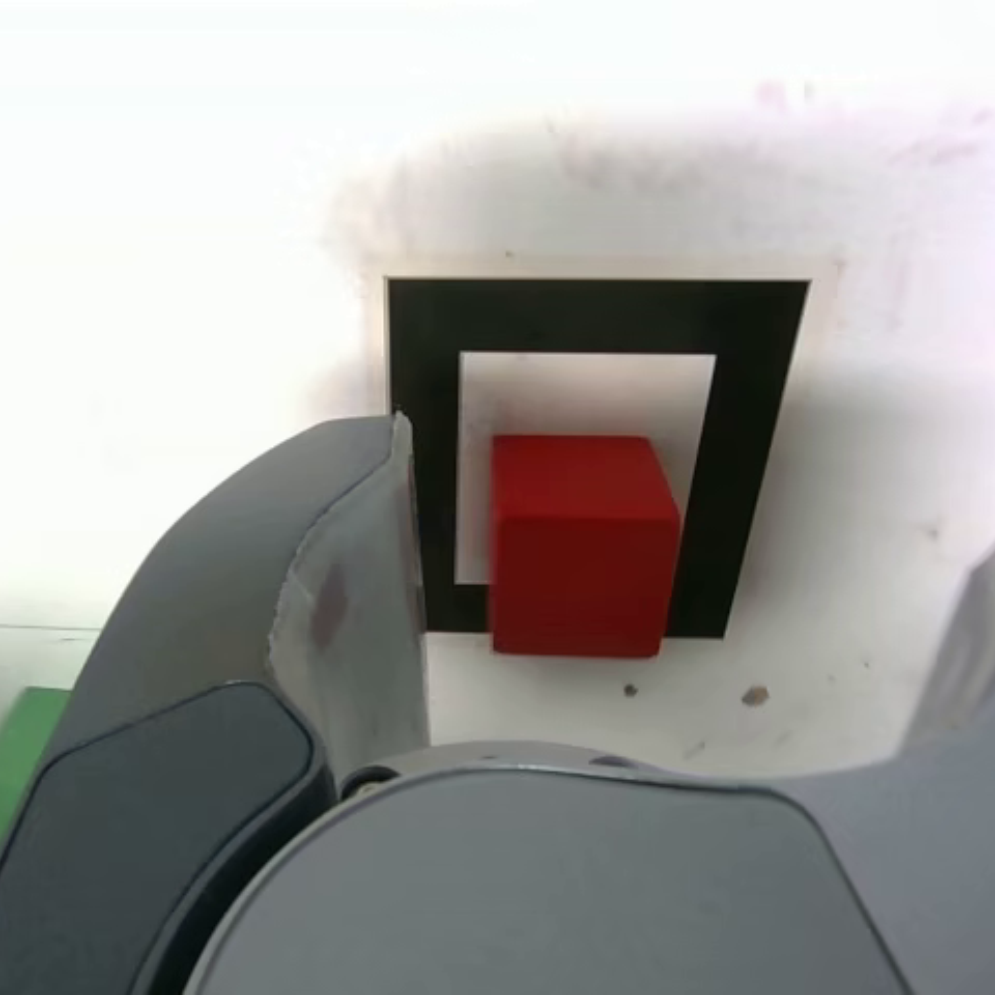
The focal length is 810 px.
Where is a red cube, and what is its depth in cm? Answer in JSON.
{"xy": [583, 513], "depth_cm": 17.7}
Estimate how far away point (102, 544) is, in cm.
23.4
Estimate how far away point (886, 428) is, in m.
0.201
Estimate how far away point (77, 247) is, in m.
0.191
